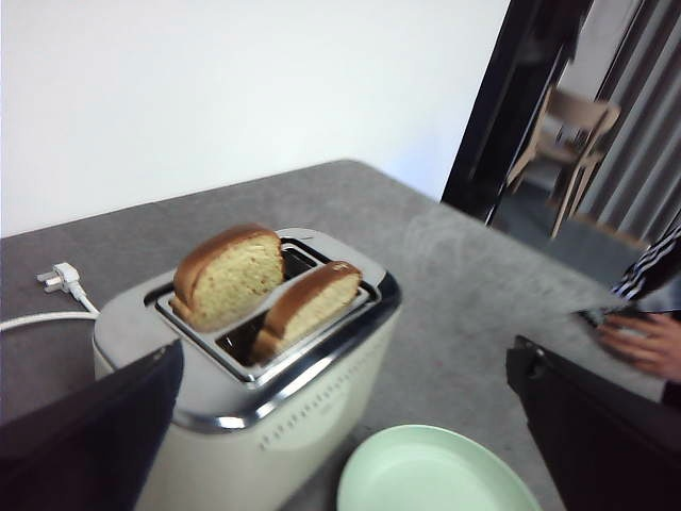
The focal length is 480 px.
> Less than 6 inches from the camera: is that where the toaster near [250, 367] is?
No
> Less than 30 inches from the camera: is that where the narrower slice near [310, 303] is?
Yes
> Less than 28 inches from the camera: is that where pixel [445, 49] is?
No
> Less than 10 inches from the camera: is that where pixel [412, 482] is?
No
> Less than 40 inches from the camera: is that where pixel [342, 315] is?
Yes
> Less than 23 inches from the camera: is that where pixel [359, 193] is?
No
